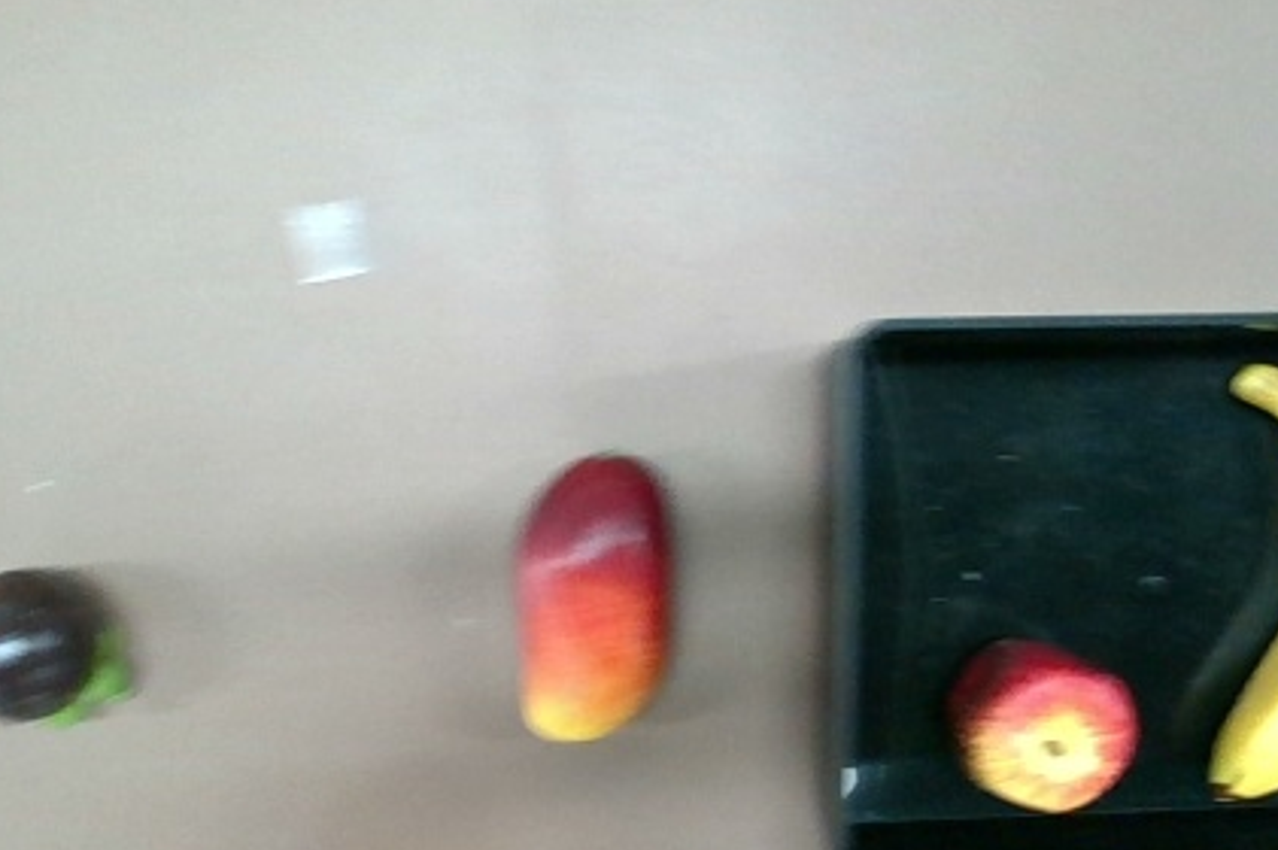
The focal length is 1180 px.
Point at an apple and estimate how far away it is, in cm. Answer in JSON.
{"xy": [1045, 724], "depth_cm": 47.3}
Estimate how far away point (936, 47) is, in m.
0.470
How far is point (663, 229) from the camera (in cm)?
48.1
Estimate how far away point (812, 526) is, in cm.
51.3
